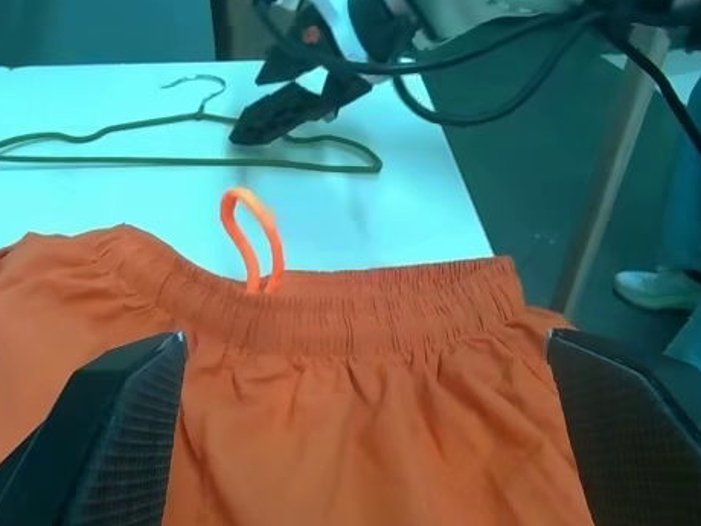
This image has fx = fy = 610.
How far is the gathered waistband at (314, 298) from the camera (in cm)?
27.0
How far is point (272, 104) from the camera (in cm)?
43.2
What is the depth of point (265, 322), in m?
0.254
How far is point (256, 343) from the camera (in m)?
0.250
